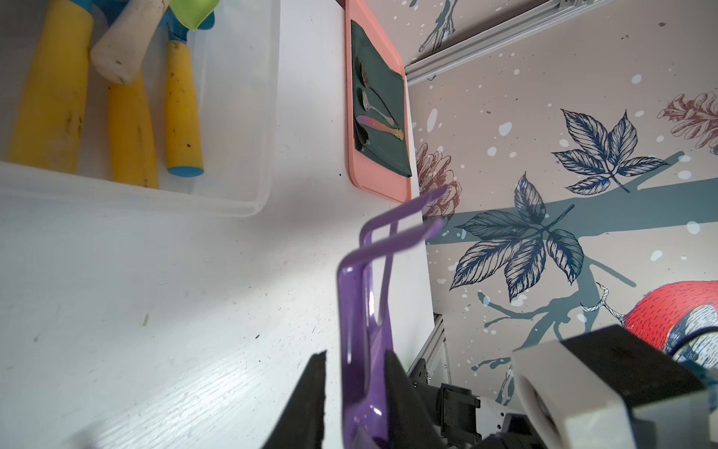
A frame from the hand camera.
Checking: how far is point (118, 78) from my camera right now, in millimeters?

That's 157 millimeters.

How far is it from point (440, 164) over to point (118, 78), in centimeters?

Around 75.9 centimeters, point to point.

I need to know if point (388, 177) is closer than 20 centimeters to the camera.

no

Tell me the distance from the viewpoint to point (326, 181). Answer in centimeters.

I'd say 38.2 centimeters.

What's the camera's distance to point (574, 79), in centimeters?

Estimated at 60.0 centimeters.

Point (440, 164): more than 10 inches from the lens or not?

yes

